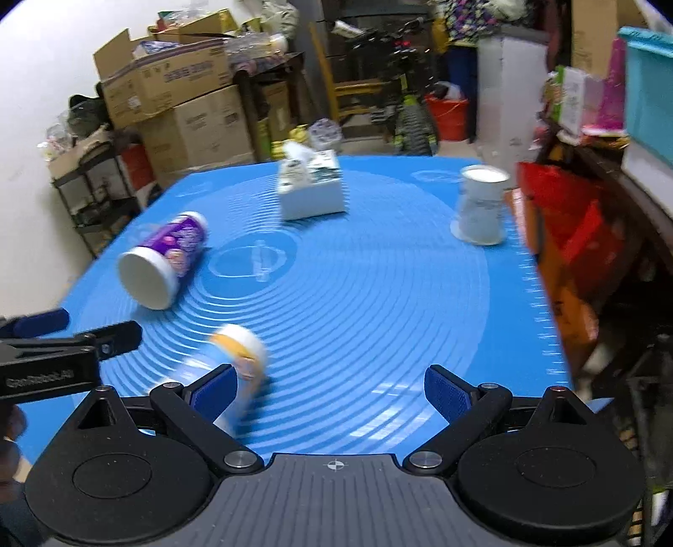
How far does the camera sit from pixel (437, 47)? [cm] Tell me briefly.
From the lens, pixel (437, 47) is about 173.9 centimetres away.
Which of pixel (103, 410) and pixel (243, 249) is the camera farther from? Tell me briefly.
Ranking pixel (103, 410) and pixel (243, 249) by depth, the farther comes out as pixel (243, 249).
Estimate how far pixel (95, 243) lies from pixel (243, 249) in the physical scene. [cm] Tell me briefly.
Taking depth into account, pixel (243, 249) and pixel (95, 243) are 128.8 centimetres apart.
How far back from the lens is pixel (75, 202)? [cm] Tell me briefly.
Pixel (75, 202) appears at a camera distance of 100.6 centimetres.
depth from camera for pixel (349, 230)
[cm] Tell me briefly.
Relative to the camera, pixel (349, 230) sits at a depth of 38.9 centimetres.
Length of the straight line joining pixel (437, 47) and pixel (103, 410)? [cm] Tell me briefly.
The estimated distance from pixel (103, 410) to pixel (437, 47) is 269.5 centimetres.
